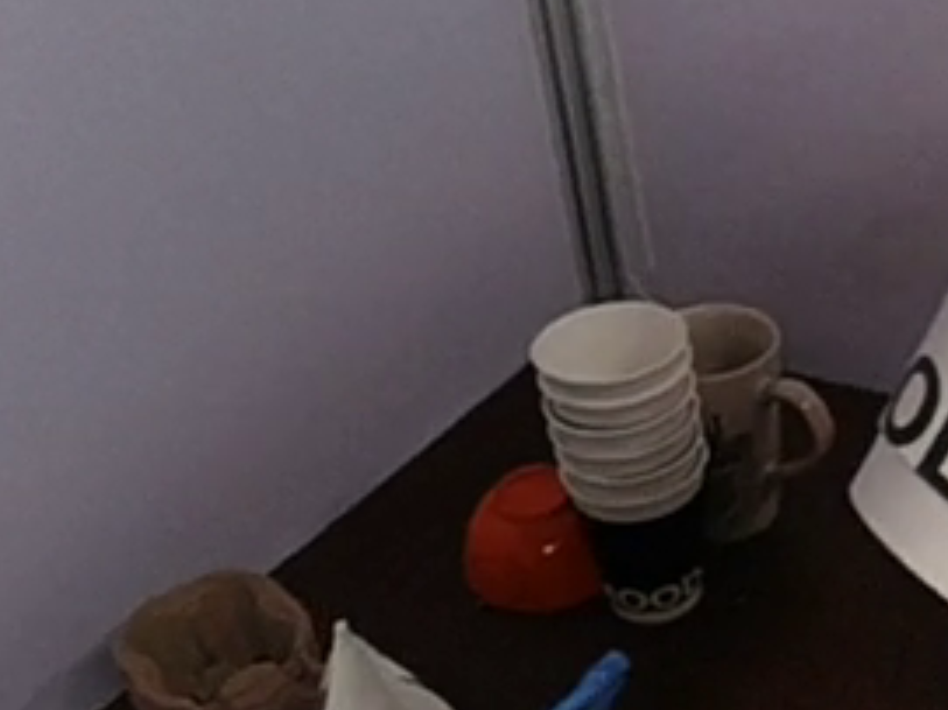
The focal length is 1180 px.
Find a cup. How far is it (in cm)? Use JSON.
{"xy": [750, 389], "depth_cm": 70.9}
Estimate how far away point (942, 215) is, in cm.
85.3
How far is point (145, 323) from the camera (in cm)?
73.5
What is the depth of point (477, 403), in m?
0.987
